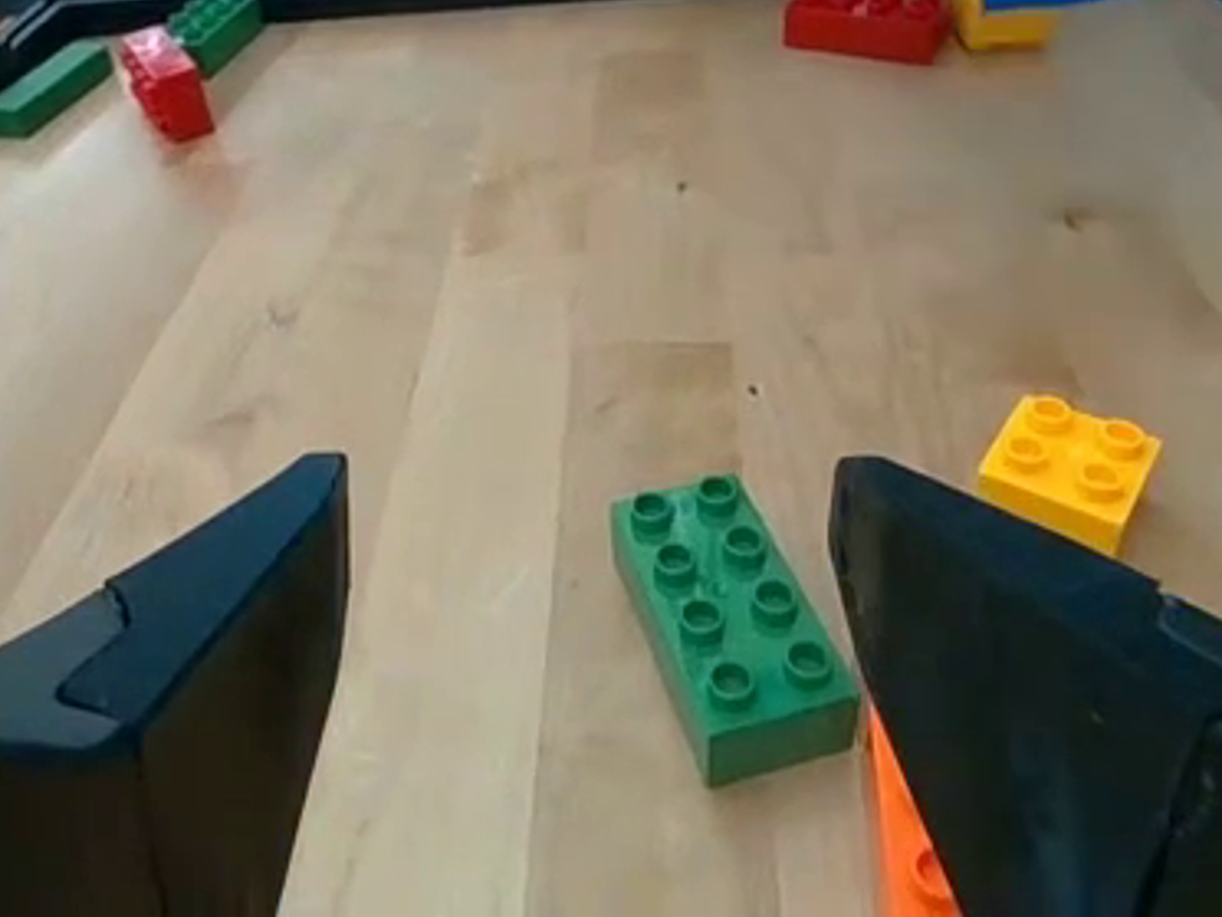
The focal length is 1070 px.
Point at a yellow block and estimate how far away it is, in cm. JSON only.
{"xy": [1069, 465], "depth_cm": 24.5}
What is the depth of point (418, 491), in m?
0.290
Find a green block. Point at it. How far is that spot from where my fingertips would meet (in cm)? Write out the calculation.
Where the fingertips would meet: at (593, 522), depth: about 11.0 cm
Green block: at (727, 622), depth: about 22.3 cm
Ahead = object depth - fingertip depth = 22.3 - 11.0 = 11.3 cm
Right of the fingertips: about 3.9 cm
Down from the fingertips: about 4.1 cm
Straight-line distance = sqrt(ahead^2 + right^2 + down^2) = sqrt(11.3^2 + 3.9^2 + 4.1^2) = 12.6 cm
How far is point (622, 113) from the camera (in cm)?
45.1
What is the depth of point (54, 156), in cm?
48.3
